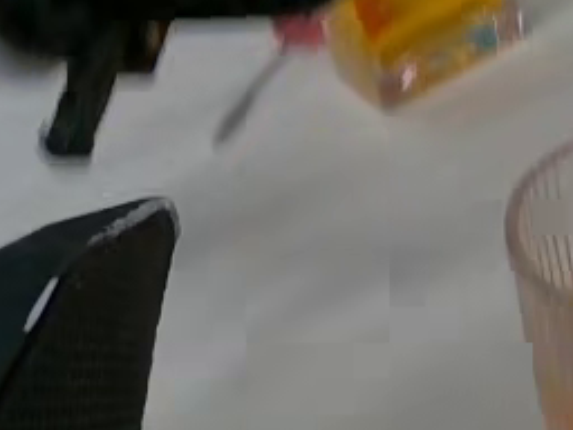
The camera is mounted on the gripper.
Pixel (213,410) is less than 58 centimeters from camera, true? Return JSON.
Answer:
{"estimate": true}
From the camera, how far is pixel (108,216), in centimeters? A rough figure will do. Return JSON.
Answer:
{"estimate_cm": 9}
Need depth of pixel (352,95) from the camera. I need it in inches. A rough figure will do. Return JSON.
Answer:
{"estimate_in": 18}
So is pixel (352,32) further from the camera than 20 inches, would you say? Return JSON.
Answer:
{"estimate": false}
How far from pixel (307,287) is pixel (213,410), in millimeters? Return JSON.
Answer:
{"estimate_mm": 62}
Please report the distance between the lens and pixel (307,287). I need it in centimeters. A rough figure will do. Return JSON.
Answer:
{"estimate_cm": 35}
